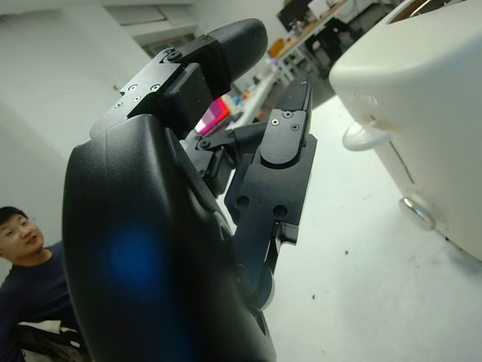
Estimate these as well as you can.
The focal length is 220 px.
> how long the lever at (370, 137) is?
About 3 centimetres, I think.
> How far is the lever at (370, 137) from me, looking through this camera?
Its depth is about 15 centimetres.
